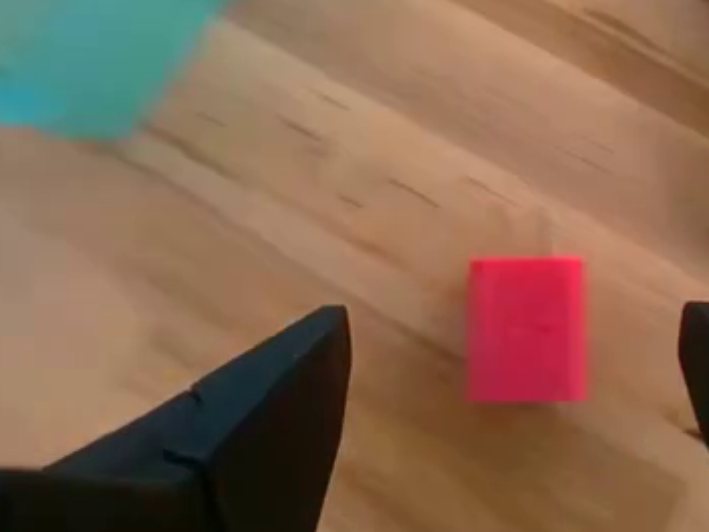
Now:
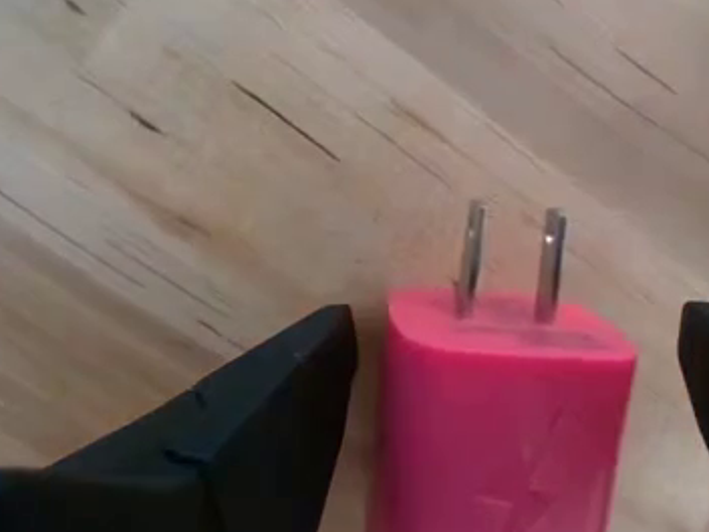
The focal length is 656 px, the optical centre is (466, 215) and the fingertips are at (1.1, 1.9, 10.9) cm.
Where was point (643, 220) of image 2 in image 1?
[611, 222]
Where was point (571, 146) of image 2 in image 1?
[562, 186]
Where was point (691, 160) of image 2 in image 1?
[632, 187]
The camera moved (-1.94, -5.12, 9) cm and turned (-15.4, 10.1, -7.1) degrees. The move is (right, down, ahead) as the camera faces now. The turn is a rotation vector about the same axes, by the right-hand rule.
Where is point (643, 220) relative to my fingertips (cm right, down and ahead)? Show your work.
In image 1: (611, 222)
Lens distortion: small
Corrected for the turn = (611, 222) rotated by (15.4, -10.1, 7.1) degrees = (504, 55)
Shift in y = 55 − 220 = -165 px
Pixels from centre = 55 − 215 = -160 px
Depth = (focal length × move down − pixels from centre × move ahead) ÷ shift = (656 × (-5.12) − (-160) × 9) ÷ (-165) = (-3358.72 − (-1440)) ÷ (-165) = -1918.72 ÷ (-165) = 11.6 cm
Right of the camera = (x − centre x) × depth ÷ focal length = (643 − 466) × 11.6 ÷ 656 = 3.1 cm
Down from the camera = (y − centre y) × depth ÷ focal length = (220 − 215) × 11.6 ÷ 656 = 0.1 cm
From the fingertips = (right, down, depth) − fingertips = (3.1, 0.1, 11.6) − (1.1, 1.9, 10.9) = (2.0, -1.8, 0.7) cm
Would the fingertips close on that exact spot? maybe
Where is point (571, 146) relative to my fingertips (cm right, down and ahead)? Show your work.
In image 1: (562, 186)
Lens distortion: small
Corrected for the turn = (562, 186) rotated by (15.4, -10.1, 7.1) degrees = (461, 10)
Shift in y = 10 − 146 = -136 px
Pixels from centre = 10 − 215 = -205 px
Depth = (focal length × move down − pixels from centre × move ahead) ÷ shift = (656 × (-5.12) − (-205) × 9) ÷ (-136) = (-3358.72 − (-1845)) ÷ (-136) = -1513.72 ÷ (-136) = 11.1 cm
Right of the camera = (x − centre x) × depth ÷ focal length = (571 − 466) × 11.1 ÷ 656 = 1.8 cm
Down from the camera = (y − centre y) × depth ÷ focal length = (146 − 215) × 11.1 ÷ 656 = -1.2 cm
From the fingertips = (right, down, depth) − fingertips = (1.8, -1.2, 11.1) − (1.1, 1.9, 10.9) = (0.7, -3.1, 0.2) cm
Would the fingertips close on that exact spot? no
